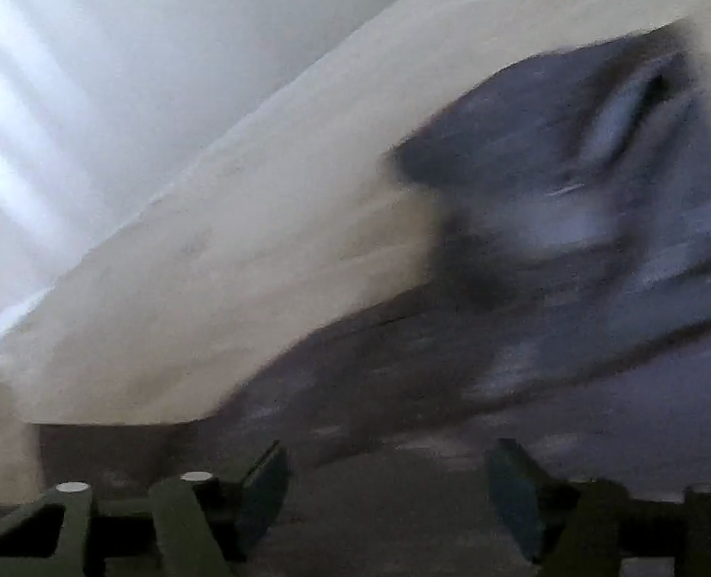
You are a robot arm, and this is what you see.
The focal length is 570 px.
Prompt: Depth-wise, the surface at [596, 149] or the surface at [94, 367]: which comes first?
A. the surface at [596, 149] B. the surface at [94, 367]
Response: A

Prompt: How far away from the viewer does the surface at [98, 197] sit?
A. 73.0 cm B. 22.4 cm C. 40.5 cm D. 131.8 cm
Response: D

Prompt: need distance the surface at [464, 568] to the surface at [192, 202]
A. 56.2 cm B. 113.5 cm
Response: A

Prompt: So how far is the surface at [98, 197] from the surface at [667, 323]?
A. 216.6 cm B. 136.1 cm
Response: B

Prompt: Depth-wise, which is further back, the surface at [192, 202] or the surface at [320, 193]?
A. the surface at [192, 202] B. the surface at [320, 193]
Response: A

Prompt: Can you tell how far the surface at [667, 323] is from the camera?
A. 50.9 cm B. 4.9 cm C. 23.4 cm D. 10.8 cm
Response: C

Prompt: Quick check: how far is the surface at [320, 193] from the surface at [596, 149]?
A. 19.0 cm B. 27.4 cm
Response: B

Prompt: Report the depth value at the surface at [464, 568].
A. 38.5 cm B. 22.2 cm
Response: B

